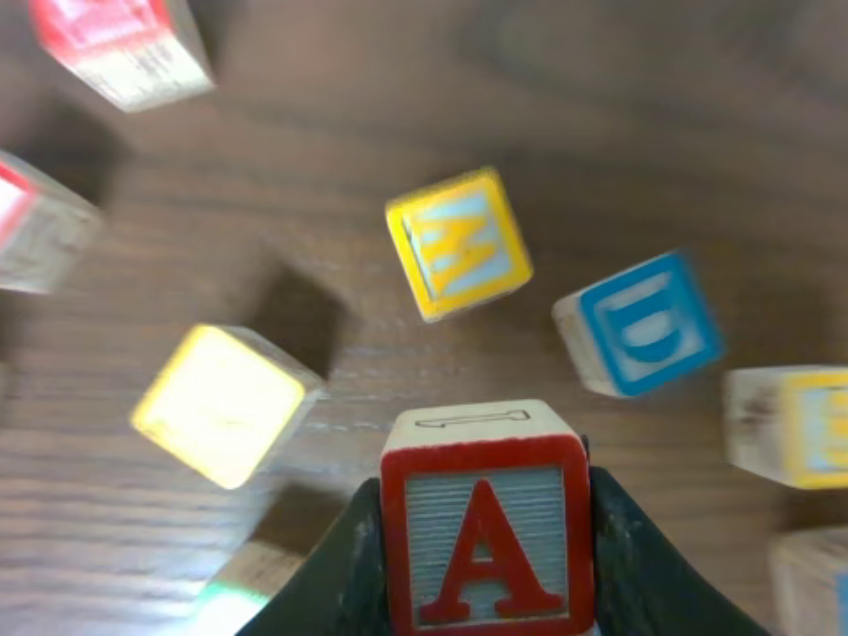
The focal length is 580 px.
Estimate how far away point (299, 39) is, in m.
0.179
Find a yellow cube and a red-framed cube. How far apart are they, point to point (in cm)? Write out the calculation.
Yellow cube: at (454, 232), depth ≈ 14.7 cm
Red-framed cube: at (486, 477), depth ≈ 8.3 cm
Difference across the image ≈ 4.5 cm
Depth difference = 14.7 - 8.3 = 6.4 cm
Distance = sqrt(difference across the image^2 + depth difference^2) = sqrt(4.5^2 + 6.4^2) = 7.8 cm
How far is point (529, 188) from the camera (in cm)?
18.1
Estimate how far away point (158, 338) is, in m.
0.170
